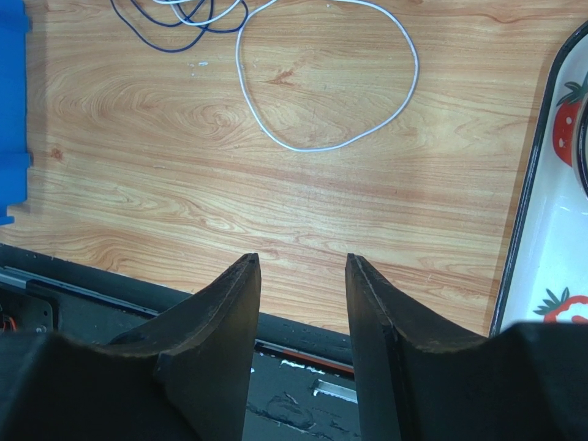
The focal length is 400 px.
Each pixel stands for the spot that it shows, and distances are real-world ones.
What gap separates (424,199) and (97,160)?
316 millimetres

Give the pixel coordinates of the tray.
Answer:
(541, 275)

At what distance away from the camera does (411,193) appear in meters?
0.29

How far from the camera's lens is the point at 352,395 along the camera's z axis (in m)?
0.34

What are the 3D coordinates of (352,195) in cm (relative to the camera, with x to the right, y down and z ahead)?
(4.7, -2.0, 31.2)

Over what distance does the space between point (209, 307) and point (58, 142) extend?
15.89 inches

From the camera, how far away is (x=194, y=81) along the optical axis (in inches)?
13.55

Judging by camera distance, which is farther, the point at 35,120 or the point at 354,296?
the point at 35,120

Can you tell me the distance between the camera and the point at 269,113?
0.33 metres

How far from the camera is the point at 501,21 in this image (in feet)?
0.84

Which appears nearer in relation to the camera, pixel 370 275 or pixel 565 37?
pixel 370 275

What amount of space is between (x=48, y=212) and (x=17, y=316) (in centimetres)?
13.8

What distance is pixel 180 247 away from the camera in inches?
14.94

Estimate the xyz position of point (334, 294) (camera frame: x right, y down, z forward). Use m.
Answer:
(0.034, 0.062, 0.331)

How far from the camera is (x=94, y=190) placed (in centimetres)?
40.7

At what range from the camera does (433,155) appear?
11.21 inches

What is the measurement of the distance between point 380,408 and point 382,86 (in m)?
0.26

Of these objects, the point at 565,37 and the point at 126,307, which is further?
the point at 126,307
